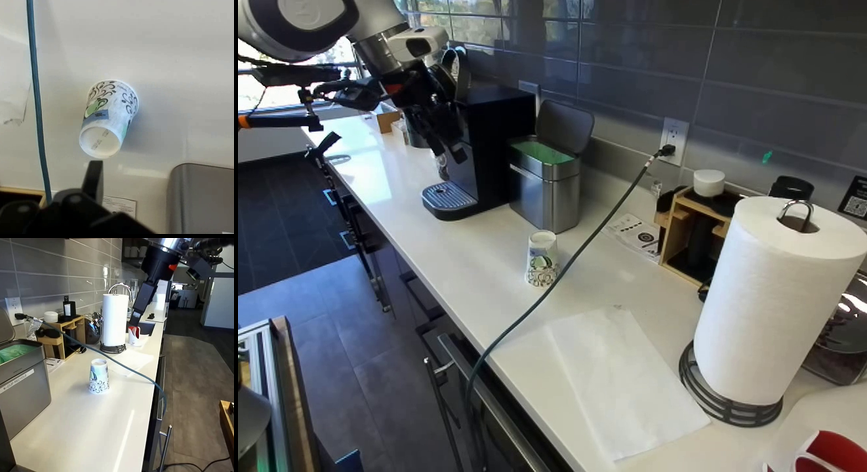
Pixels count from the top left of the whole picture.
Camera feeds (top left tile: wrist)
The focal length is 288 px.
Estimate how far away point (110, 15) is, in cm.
40.6
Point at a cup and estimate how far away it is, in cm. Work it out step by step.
Location: (111, 107)
Edges: (83, 115), (129, 125)
Size in the image = sqrt((129 - 83)^2 + (125 - 115)^2) = 47 px
Actual size ≈ 7.0 cm
Distance = focal length * actual size / size in the image = 288 * 7.0 / 47 = 42.9 cm
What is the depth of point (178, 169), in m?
0.562
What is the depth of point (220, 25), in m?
0.392
